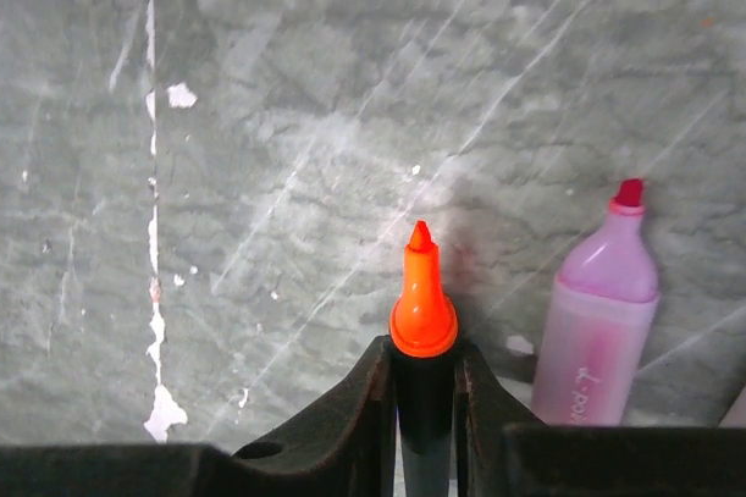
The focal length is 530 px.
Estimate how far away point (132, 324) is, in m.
0.187
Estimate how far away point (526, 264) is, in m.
0.134
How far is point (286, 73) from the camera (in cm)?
12.8
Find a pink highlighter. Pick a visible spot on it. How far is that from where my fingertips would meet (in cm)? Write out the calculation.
Where the fingertips would meet: pixel (432, 357), depth ≈ 14.9 cm
Pink highlighter: pixel (606, 281), depth ≈ 11.6 cm
Ahead = object depth - fingertip depth = 11.6 - 14.9 = -3.3 cm
Right of the fingertips ≈ 3.9 cm
Down from the fingertips ≈ -2.1 cm
Straight-line distance = √(ahead² + right² + down²) = √((-3.3)² + 3.9² + (-2.1)²) = 5.5 cm
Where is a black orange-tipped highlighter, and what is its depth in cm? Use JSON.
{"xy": [423, 318], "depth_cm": 12.2}
